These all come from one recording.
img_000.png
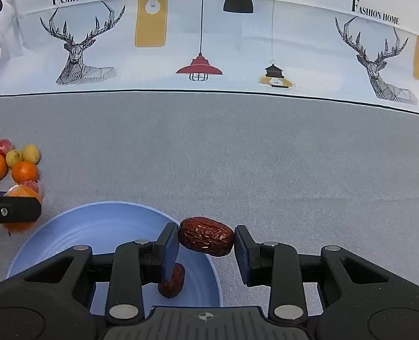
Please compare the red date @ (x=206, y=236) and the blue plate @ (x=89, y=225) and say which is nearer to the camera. The red date.
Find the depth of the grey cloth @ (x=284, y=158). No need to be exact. 34 centimeters.
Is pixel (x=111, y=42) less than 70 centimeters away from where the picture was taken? Yes.
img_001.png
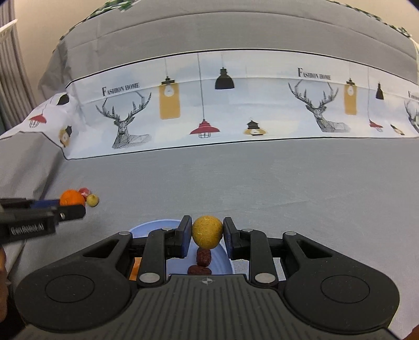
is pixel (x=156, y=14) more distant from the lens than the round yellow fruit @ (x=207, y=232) Yes.
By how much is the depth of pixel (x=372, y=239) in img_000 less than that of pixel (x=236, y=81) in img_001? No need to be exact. 26 centimeters.
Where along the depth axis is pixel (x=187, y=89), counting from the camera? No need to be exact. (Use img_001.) 54 centimeters.
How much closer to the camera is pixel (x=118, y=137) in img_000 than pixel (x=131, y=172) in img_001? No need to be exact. 7 centimeters.
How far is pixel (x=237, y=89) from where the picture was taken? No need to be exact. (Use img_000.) 44 centimeters.
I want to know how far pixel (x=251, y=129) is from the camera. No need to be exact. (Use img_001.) 52 centimeters.
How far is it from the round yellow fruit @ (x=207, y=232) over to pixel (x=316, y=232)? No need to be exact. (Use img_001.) 24 centimeters.
